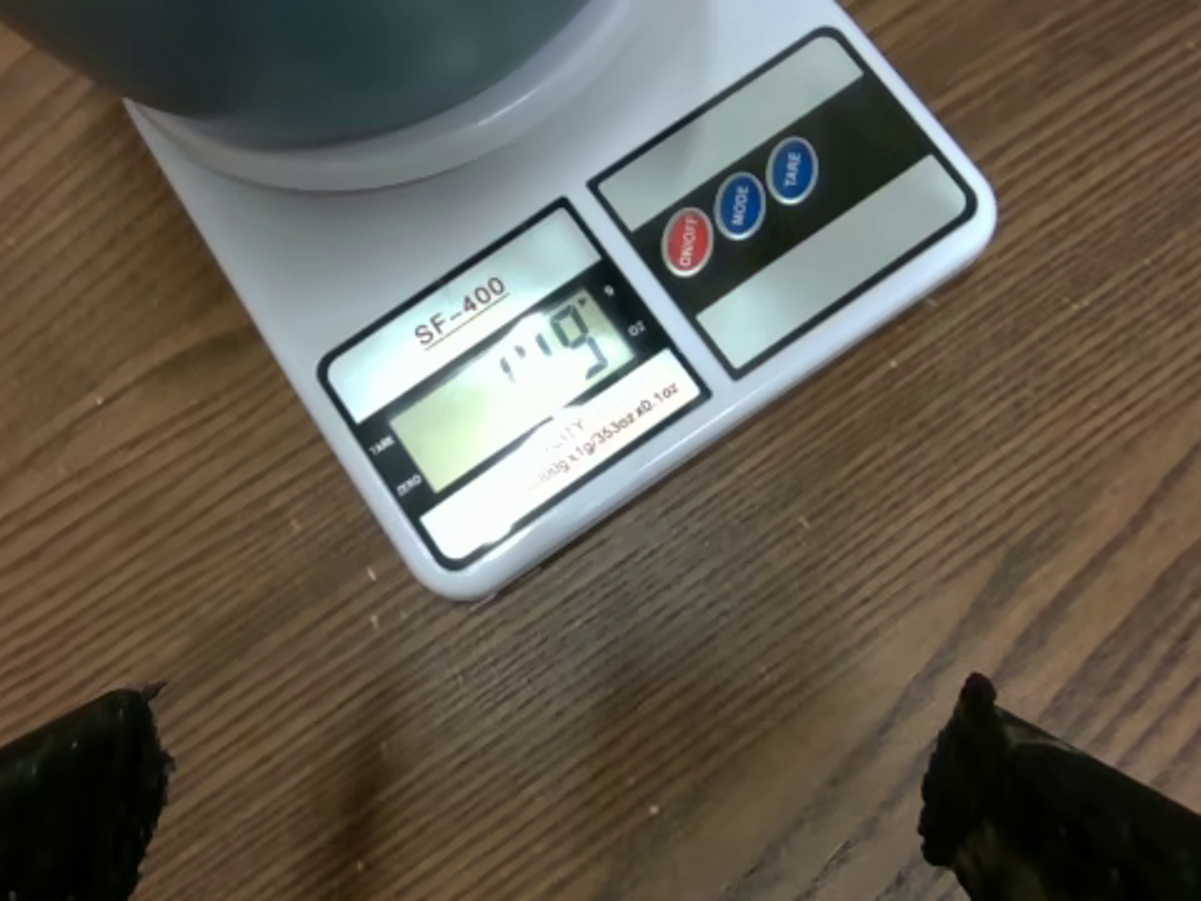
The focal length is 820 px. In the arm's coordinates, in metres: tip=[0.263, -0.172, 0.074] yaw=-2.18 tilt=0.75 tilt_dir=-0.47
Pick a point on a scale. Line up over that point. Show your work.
Scale: pixel (811, 299)
Spot straight below the gripper: (604, 717)
Gap right in the picture ≈ 0.046 m
Gap up in the picture ≈ 0.087 m
Picture right, in the arm's axes = (cos(yaw), sin(yaw)) = (cos(-2.18), sin(-2.18)) = (-0.572, -0.820)
Picture up, in the arm's axes = (-sin(yaw), cos(yaw)) = (0.820, -0.572)
Move = gap right × picture right + gap up × picture up = 0.046 × (-0.572, -0.820) + 0.087 × (0.820, -0.572) = (0.045, -0.087) m
New position = tip + move = (0.263, -0.172) + (0.045, -0.087) = (0.308, -0.259) m
Length of the move = √(0.045² + (-0.087)²) = 0.098 m
Lined up before moving (within 0.02 m)? 0.098 ≥ 0.02, so no
